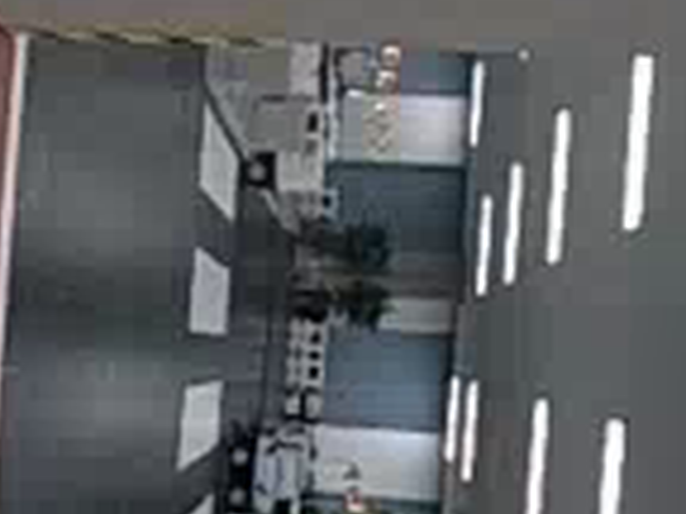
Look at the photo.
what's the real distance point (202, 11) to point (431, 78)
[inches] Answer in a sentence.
The segment joining point (202, 11) and point (431, 78) has a length of 295.1in.
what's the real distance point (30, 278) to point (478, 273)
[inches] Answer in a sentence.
The segment joining point (30, 278) and point (478, 273) has a length of 266.7in.
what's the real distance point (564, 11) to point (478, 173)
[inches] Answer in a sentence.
The segment joining point (564, 11) and point (478, 173) has a length of 289.5in.
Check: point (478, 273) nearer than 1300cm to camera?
yes
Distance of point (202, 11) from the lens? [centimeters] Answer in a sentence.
Point (202, 11) appears at a camera distance of 271.2cm.
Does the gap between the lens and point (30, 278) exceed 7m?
no
